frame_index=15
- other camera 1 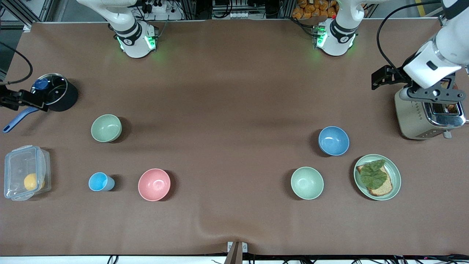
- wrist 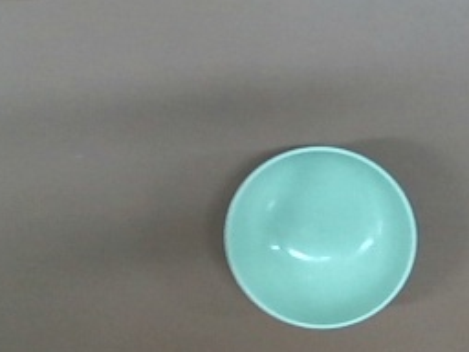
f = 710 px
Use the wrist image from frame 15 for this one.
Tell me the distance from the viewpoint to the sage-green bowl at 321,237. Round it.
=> 55 cm
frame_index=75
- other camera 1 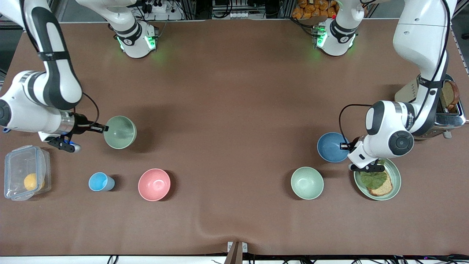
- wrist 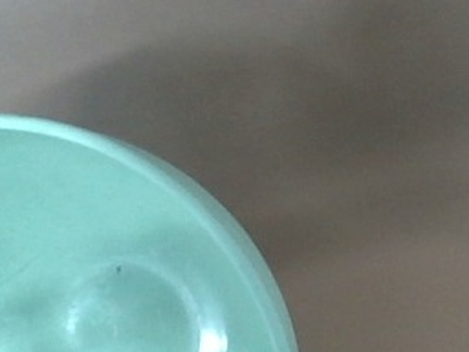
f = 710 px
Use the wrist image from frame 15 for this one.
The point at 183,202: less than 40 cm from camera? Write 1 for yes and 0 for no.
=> 0
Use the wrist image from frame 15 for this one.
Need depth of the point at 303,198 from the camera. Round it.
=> 55 cm
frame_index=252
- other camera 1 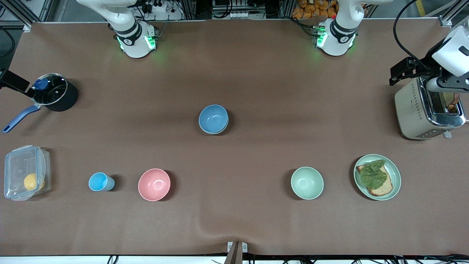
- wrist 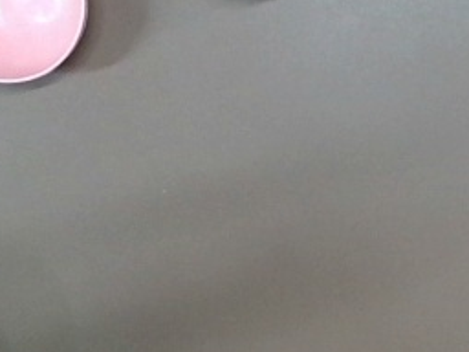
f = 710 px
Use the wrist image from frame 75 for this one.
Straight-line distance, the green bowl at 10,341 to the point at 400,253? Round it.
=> 17 cm
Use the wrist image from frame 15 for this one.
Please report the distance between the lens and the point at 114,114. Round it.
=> 56 cm
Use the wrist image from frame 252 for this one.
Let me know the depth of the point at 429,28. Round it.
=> 61 cm
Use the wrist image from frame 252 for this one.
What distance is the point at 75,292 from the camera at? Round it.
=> 70 cm
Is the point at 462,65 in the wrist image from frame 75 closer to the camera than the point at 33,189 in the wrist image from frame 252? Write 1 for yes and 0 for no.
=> 1
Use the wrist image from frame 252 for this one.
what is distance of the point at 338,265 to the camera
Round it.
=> 66 cm
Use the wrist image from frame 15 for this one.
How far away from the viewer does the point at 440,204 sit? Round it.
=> 53 cm
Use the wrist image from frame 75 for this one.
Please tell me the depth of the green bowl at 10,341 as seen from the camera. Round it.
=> 22 cm
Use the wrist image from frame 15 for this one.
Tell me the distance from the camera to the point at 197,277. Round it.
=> 58 cm
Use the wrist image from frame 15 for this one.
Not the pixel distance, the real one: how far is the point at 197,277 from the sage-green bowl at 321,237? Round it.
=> 11 cm
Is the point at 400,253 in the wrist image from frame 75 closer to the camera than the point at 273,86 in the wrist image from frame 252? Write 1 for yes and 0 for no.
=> 1
